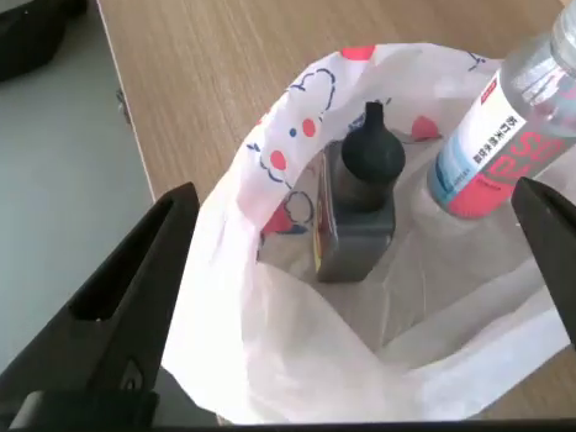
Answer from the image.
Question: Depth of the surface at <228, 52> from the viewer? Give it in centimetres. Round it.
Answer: 37 cm.

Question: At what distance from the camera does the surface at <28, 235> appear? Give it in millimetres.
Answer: 988 mm.

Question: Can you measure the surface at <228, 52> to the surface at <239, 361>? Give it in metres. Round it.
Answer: 0.28 m.

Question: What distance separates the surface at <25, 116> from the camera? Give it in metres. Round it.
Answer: 1.10 m.

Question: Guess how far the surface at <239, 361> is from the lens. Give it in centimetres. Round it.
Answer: 19 cm.

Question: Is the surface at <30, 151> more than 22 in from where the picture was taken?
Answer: Yep.

